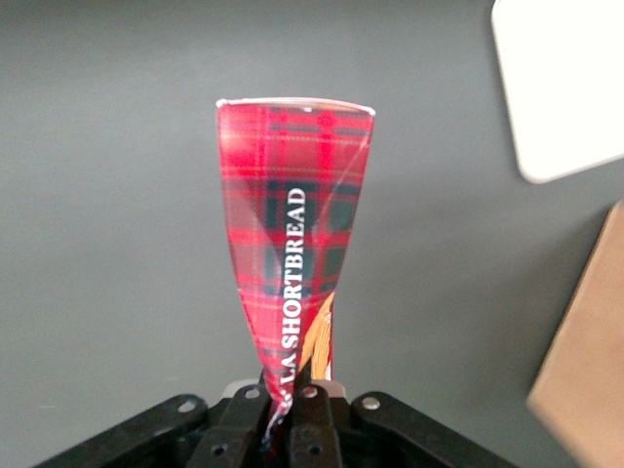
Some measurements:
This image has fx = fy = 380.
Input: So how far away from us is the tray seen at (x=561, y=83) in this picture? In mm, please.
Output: Roughly 523 millimeters.
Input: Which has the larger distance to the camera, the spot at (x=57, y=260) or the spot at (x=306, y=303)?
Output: The spot at (x=57, y=260).
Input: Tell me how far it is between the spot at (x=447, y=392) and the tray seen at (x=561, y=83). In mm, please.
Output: Roughly 508 millimeters.
